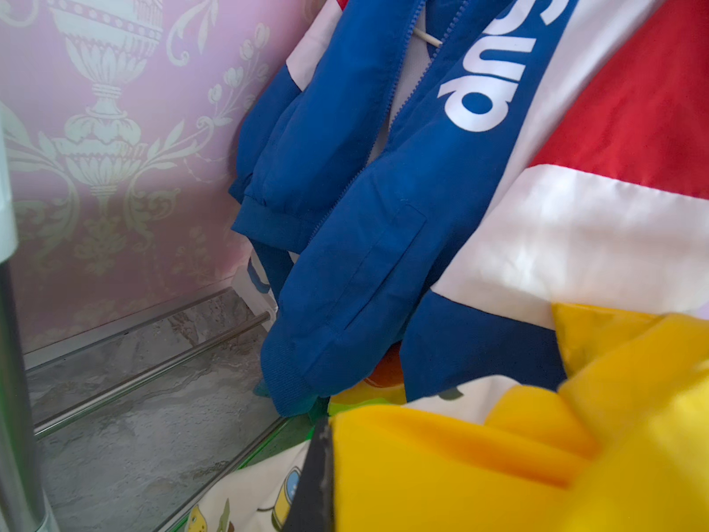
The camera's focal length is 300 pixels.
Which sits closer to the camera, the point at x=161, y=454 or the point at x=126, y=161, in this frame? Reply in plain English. The point at x=126, y=161 is in front.
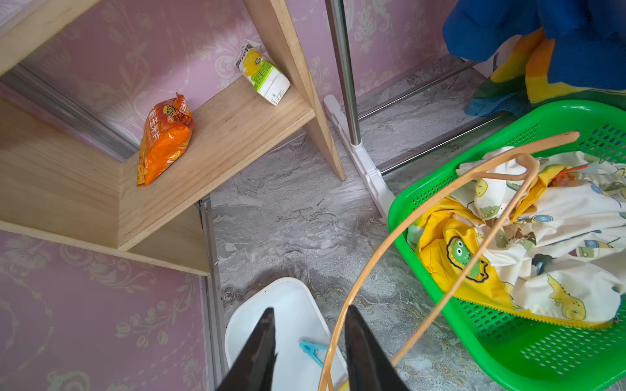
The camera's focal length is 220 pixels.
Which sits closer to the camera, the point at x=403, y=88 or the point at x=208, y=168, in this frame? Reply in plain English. The point at x=208, y=168 is in front.
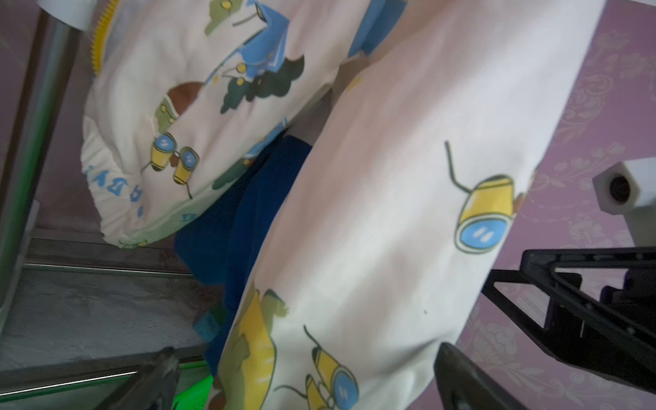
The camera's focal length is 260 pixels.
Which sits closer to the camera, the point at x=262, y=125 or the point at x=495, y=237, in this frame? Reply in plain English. The point at x=495, y=237 is in front.
